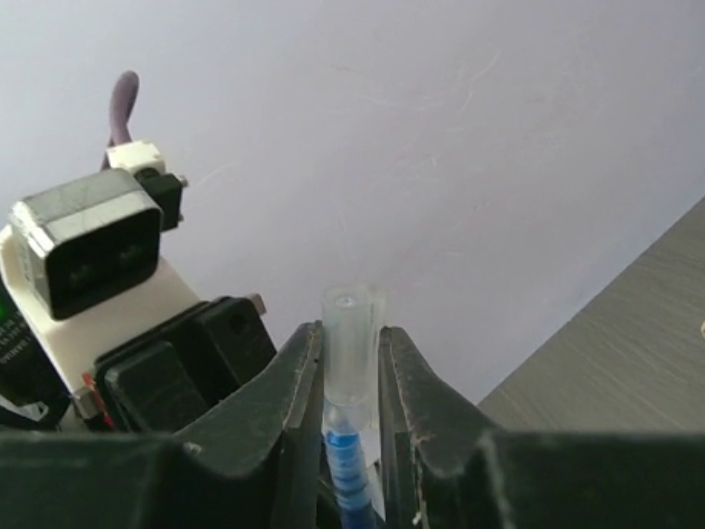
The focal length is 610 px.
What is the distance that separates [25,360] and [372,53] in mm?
591

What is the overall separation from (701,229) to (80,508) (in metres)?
0.783

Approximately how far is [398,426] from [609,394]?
0.580m

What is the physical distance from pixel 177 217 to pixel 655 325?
21.86 inches

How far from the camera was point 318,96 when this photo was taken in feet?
2.434

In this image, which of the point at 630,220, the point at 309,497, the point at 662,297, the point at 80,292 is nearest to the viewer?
the point at 309,497

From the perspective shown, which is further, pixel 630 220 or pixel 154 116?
pixel 630 220

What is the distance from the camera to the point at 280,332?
79.9 cm

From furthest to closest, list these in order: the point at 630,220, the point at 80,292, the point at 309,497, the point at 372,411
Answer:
the point at 630,220 > the point at 80,292 > the point at 372,411 > the point at 309,497

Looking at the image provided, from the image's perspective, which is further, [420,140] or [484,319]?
[484,319]

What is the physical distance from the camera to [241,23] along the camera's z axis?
71.6cm

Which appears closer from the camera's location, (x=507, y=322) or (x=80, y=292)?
(x=80, y=292)

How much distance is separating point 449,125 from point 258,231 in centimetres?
27.6

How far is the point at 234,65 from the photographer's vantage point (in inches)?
28.54

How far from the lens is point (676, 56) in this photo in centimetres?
77.1

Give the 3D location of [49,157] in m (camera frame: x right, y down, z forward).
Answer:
(-0.364, -0.128, 0.727)

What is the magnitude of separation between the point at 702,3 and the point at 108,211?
83.6 cm

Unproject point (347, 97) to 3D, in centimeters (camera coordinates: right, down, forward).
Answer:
(-0.5, -20.6, 74.6)

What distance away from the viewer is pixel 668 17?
2.493 feet

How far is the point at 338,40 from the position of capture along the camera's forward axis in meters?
0.731

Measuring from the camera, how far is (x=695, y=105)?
2.578 ft

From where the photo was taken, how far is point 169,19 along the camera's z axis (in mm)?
708

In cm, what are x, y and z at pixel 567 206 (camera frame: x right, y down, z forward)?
(28.6, -7.7, 79.8)
